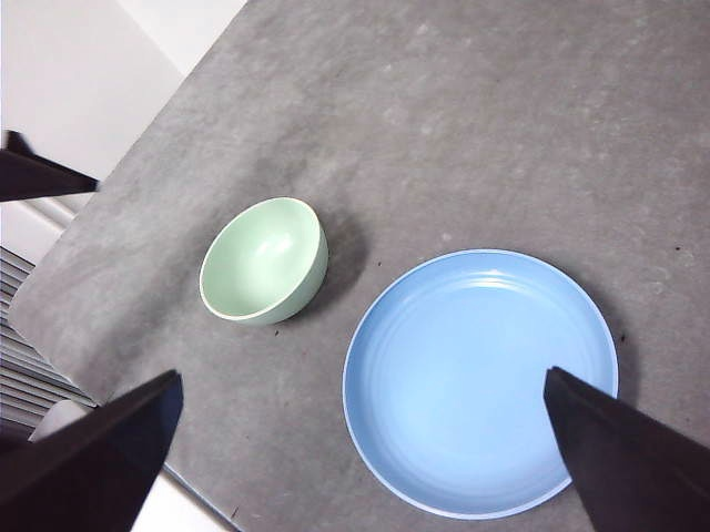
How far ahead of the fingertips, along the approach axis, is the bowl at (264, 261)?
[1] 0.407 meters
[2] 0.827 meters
1
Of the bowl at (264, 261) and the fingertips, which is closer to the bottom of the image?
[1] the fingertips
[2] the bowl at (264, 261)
1
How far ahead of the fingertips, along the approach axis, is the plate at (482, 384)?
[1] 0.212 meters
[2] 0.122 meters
1
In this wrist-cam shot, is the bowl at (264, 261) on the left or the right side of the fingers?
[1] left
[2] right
1
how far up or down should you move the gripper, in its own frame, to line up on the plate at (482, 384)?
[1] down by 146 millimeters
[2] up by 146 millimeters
1
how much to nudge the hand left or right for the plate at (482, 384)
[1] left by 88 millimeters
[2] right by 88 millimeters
2
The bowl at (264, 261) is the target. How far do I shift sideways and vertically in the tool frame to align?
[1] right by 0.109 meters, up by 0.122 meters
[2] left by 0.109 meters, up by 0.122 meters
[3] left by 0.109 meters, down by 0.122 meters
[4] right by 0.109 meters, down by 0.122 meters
3
